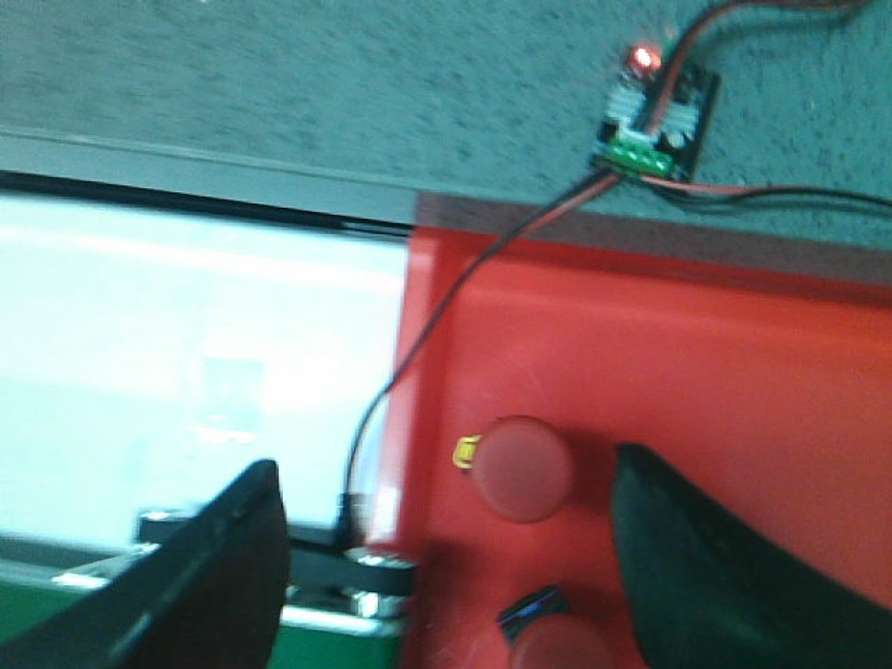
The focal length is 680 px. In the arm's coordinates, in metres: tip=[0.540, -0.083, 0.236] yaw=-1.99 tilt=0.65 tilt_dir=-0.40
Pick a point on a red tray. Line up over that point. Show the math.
Red tray: at (671, 378)
Spot straight below the gripper: (462, 517)
Error right in the image ≈ 0.099 m
Error up in the image ≈ 0.061 m
Image right, in the arm's axes = (cos(yaw), sin(yaw)) = (cos(-1.99), sin(-1.99)) = (-0.407, -0.913)
Image up, in the arm's axes = (-sin(yaw), cos(yaw)) = (0.913, -0.407)
Move = error right × image right + error up × image up = 0.099 × (-0.407, -0.913) + 0.061 × (0.913, -0.407) = (0.015, -0.115) m
Goal = tip + move = (0.540, -0.083) + (0.015, -0.115) = (0.555, -0.198) m
Length of the move = √(0.015² + (-0.115)²) = 0.116 m
Lined up before moving (within 0.02 m)? 0.116 ≥ 0.02, so no
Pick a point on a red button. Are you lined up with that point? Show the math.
Red button: at (523, 467)
Spot straight below the gripper: (462, 517)
Error right in the image ≈ 0.021 m
Error up in the image ≈ 0.016 m
Image right, in the arm's axes = (cos(yaw), sin(yaw)) = (cos(-1.99), sin(-1.99)) = (-0.407, -0.913)
Image up, in the arm's axes = (-sin(yaw), cos(yaw)) = (0.913, -0.407)
Move = error right × image right + error up × image up = 0.021 × (-0.407, -0.913) + 0.016 × (0.913, -0.407) = (0.006, -0.026) m
Goal = tip + move = (0.540, -0.083) + (0.006, -0.026) = (0.546, -0.109) m
Length of the move = √(0.006² + (-0.026)²) = 0.027 m
Lined up (within 0.02 m)? 0.027 ≥ 0.02, so no
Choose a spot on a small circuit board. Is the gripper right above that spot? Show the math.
Small circuit board: at (655, 120)
Spot straight below the gripper: (462, 517)
Error right in the image ≈ 0.069 m
Error up in the image ≈ 0.128 m
Image right, in the arm's axes = (cos(yaw), sin(yaw)) = (cos(-1.99), sin(-1.99)) = (-0.407, -0.913)
Image up, in the arm's axes = (-sin(yaw), cos(yaw)) = (0.913, -0.407)
Move = error right × image right + error up × image up = 0.069 × (-0.407, -0.913) + 0.128 × (0.913, -0.407) = (0.089, -0.115) m
Goal = tip + move = (0.540, -0.083) + (0.089, -0.115) = (0.629, -0.198) m
Length of the move = √(0.089² + (-0.115)²) = 0.145 m
Lined up (within 0.02 m)? 0.145 ≥ 0.02, so no
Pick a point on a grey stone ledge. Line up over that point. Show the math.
Grey stone ledge: at (279, 70)
Spot straight below the gripper: (462, 517)
Error right in the image ≈ -0.065 m
Error up in the image ≈ 0.161 m
Image right, in the arm's axes = (cos(yaw), sin(yaw)) = (cos(-1.99), sin(-1.99)) = (-0.407, -0.913)
Image up, in the arm's axes = (-sin(yaw), cos(yaw)) = (0.913, -0.407)
Move = error right × image right + error up × image up = -0.065 × (-0.407, -0.913) + 0.161 × (0.913, -0.407) = (0.173, -0.006) m
Goal = tip + move = (0.540, -0.083) + (0.173, -0.006) = (0.713, -0.089) m
Length of the move = √(0.173² + (-0.006)²) = 0.173 m
Lined up before moving (within 0.02 m)? 0.173 ≥ 0.02, so no
